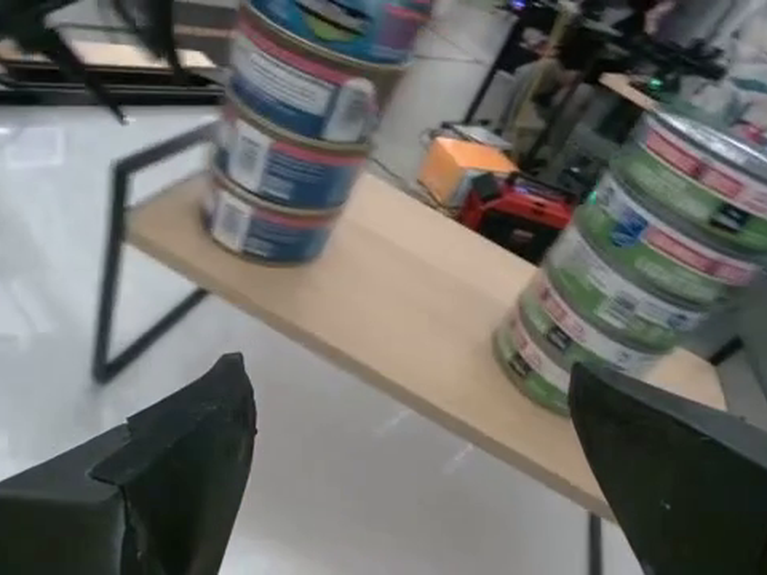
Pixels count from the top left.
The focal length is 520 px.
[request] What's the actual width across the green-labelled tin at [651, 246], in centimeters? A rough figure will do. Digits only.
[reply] 3
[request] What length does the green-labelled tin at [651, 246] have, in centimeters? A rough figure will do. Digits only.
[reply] 8
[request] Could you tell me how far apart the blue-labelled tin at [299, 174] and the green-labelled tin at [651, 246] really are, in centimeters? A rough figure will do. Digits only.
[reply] 17
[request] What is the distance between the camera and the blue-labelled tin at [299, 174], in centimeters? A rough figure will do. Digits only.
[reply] 26
